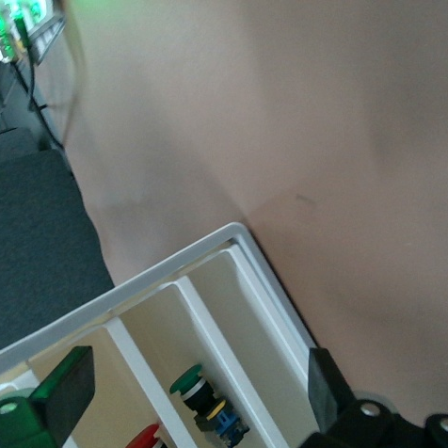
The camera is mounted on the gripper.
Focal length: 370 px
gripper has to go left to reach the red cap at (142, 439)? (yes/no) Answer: Yes.
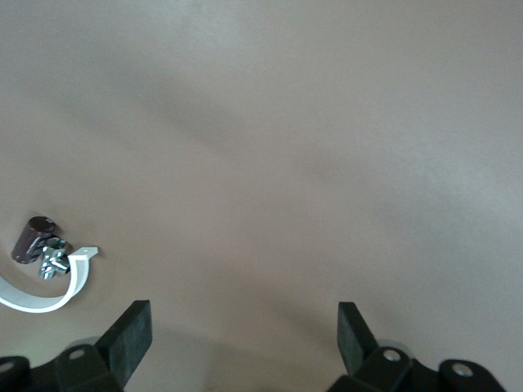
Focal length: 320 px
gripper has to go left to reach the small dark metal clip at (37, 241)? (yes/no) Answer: Yes.
